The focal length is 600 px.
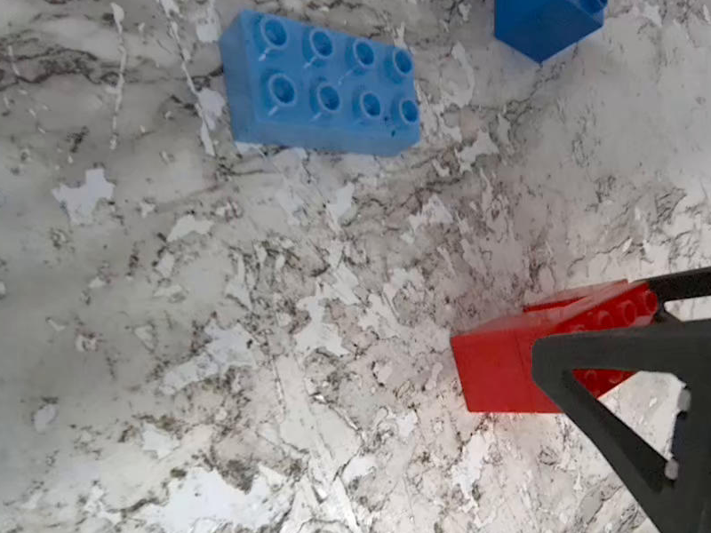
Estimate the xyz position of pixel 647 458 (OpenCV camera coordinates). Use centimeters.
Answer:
(8.2, 5.0, 15.1)

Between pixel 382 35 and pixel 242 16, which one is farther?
pixel 382 35

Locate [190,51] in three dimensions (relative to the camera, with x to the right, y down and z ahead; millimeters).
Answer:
(-50, -61, 213)

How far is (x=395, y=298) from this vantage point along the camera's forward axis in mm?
239

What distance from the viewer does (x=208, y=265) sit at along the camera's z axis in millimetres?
204

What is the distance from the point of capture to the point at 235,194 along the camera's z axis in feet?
0.698

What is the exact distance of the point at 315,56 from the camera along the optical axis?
0.681ft

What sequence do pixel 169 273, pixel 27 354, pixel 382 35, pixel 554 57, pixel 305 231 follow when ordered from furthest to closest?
pixel 554 57
pixel 382 35
pixel 305 231
pixel 169 273
pixel 27 354

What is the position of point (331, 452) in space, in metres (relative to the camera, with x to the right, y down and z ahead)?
(-0.008, 0.064, 0.214)

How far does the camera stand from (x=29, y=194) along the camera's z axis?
18.2cm

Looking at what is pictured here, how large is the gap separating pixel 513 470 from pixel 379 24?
0.186 m

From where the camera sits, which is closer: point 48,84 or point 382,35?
point 48,84

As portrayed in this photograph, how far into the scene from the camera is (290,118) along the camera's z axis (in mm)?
204

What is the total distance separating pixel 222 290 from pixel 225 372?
2.5cm

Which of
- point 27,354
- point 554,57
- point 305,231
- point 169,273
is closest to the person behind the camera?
point 27,354

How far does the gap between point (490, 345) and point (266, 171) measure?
98mm

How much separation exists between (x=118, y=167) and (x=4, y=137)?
27 mm

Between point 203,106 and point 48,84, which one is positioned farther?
point 203,106

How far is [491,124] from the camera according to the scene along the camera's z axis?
28.3 centimetres

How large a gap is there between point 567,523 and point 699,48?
1.038ft

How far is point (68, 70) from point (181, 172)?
37 millimetres

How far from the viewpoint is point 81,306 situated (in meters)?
0.183

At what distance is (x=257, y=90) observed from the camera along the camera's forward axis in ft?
0.658
